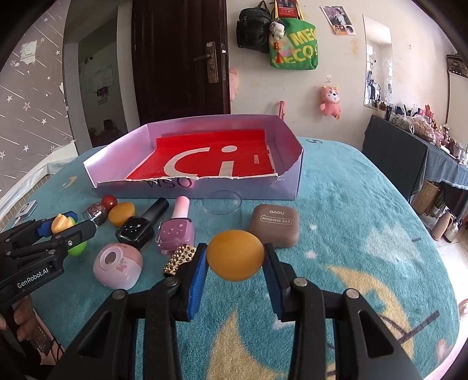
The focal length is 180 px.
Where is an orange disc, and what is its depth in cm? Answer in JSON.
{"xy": [234, 252], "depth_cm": 10.8}
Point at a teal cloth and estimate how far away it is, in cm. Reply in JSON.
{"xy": [363, 238], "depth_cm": 15.6}
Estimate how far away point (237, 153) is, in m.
0.334
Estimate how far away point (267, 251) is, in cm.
10.4
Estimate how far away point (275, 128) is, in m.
0.354
